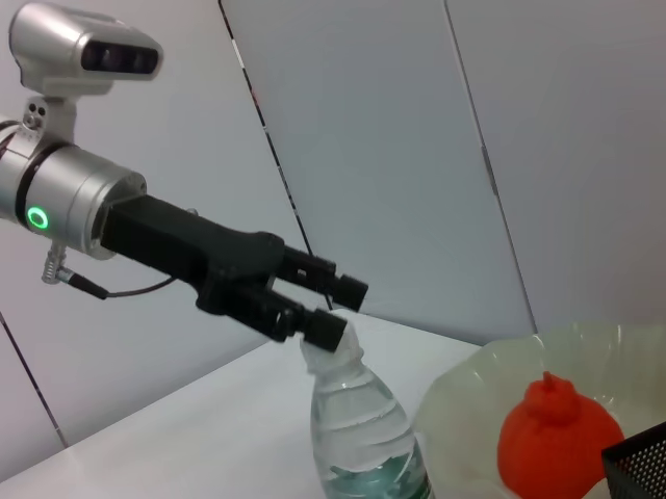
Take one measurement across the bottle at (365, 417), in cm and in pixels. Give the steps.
Physical size ≈ 5.3 cm
Opposite edges: (310, 433), (401, 407)
Apparent size = sqrt((401 - 310)^2 + (433 - 407)^2) = 95 px
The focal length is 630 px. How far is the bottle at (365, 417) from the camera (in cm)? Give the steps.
Depth = focal length * physical size / apparent size = 630 * 5.3 / 95 = 35.1 cm
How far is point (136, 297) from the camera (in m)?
0.853
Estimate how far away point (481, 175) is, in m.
0.585
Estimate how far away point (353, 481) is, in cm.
33.9
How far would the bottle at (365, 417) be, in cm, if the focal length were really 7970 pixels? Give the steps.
Depth = focal length * physical size / apparent size = 7970 * 5.3 / 95 = 444.6 cm
